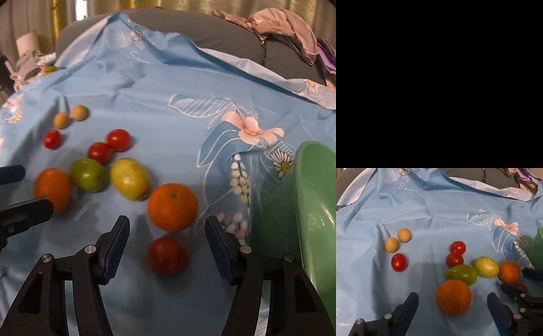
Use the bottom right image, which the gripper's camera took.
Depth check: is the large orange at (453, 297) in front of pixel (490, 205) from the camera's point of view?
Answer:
yes
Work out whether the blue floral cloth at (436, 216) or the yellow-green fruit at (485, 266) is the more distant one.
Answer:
the blue floral cloth
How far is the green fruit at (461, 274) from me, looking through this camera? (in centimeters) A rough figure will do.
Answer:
15 centimeters
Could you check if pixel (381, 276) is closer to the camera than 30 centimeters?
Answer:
yes
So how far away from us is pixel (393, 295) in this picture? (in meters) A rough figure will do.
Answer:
0.14 meters
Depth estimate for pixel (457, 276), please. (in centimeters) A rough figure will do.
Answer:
15 centimeters
